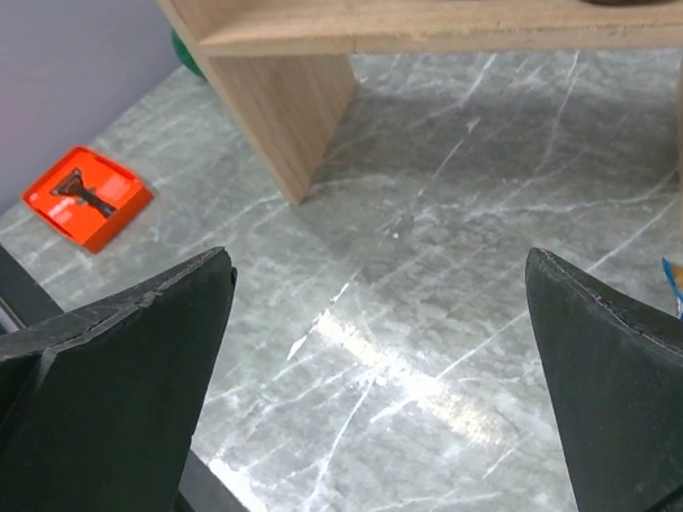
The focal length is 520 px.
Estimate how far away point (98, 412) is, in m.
0.08
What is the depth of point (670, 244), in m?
0.43
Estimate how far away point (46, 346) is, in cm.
7.7
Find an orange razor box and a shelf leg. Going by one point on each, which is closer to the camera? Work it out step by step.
Orange razor box: at (88, 196), depth ~ 64.5 cm
Shelf leg: at (287, 101), depth ~ 52.3 cm
Compare the depths: 52.3 < 64.5
Closer: shelf leg
